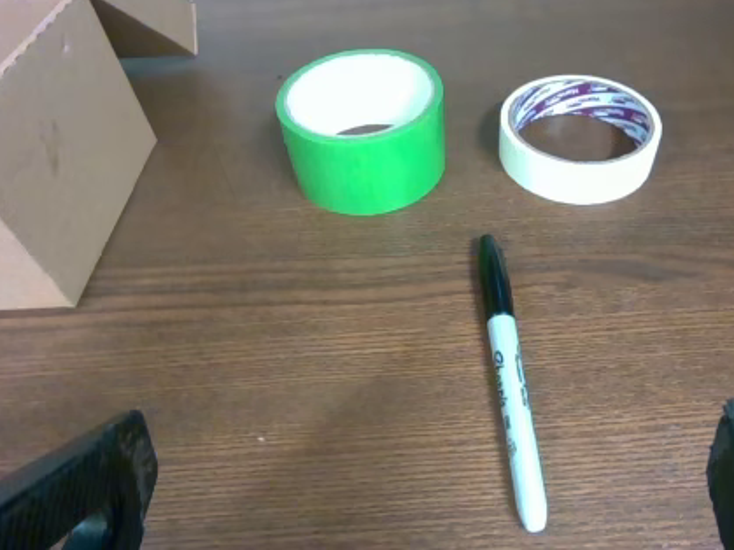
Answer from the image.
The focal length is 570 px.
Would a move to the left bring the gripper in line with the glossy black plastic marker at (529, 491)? no
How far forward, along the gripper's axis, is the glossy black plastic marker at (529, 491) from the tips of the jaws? 7.4 centimeters
